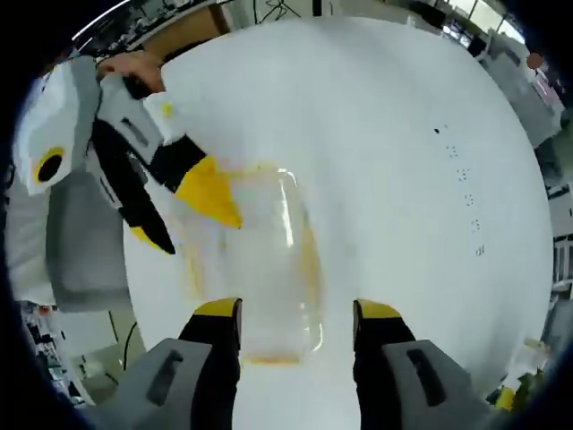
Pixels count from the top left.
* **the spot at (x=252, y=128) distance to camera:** 25.5 centimetres
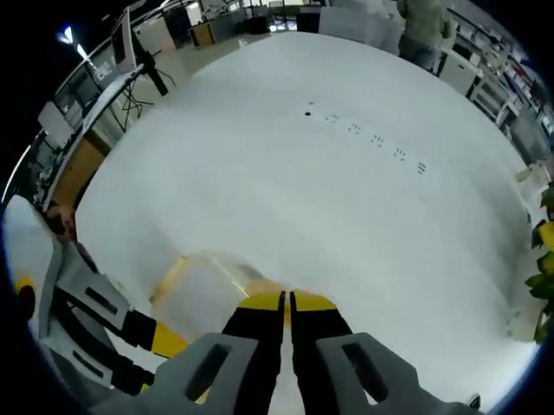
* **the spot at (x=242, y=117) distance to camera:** 30.1 centimetres
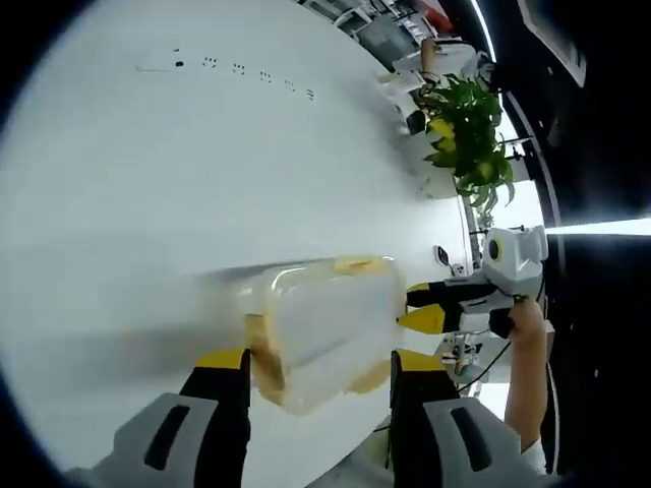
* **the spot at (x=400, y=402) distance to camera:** 6.8 centimetres
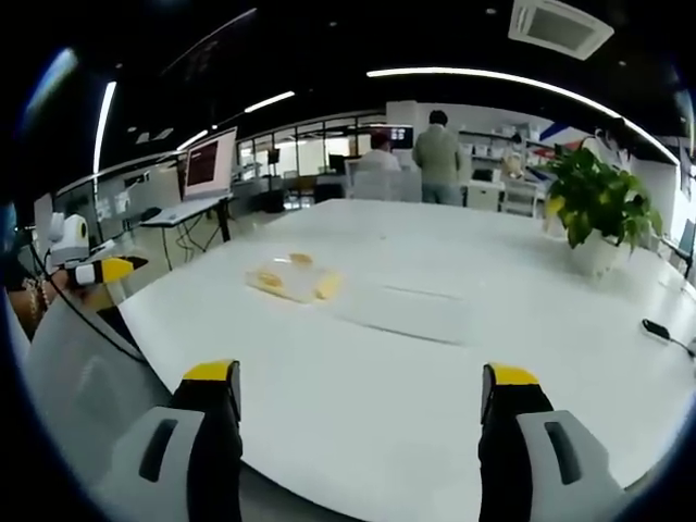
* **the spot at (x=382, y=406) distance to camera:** 19.5 centimetres
